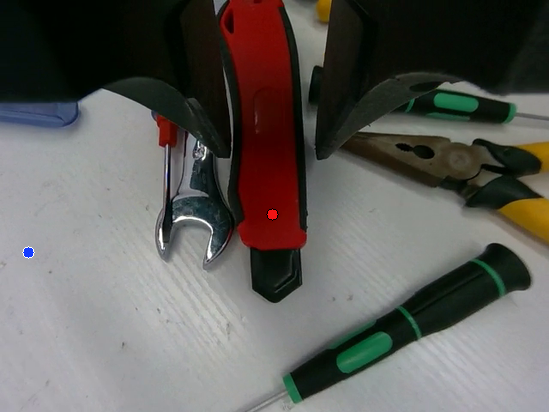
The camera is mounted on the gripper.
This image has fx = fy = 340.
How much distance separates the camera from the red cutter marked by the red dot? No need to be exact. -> 135 mm
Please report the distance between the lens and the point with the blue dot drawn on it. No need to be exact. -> 144 mm
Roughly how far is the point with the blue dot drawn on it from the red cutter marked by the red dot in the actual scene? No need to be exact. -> 106 mm
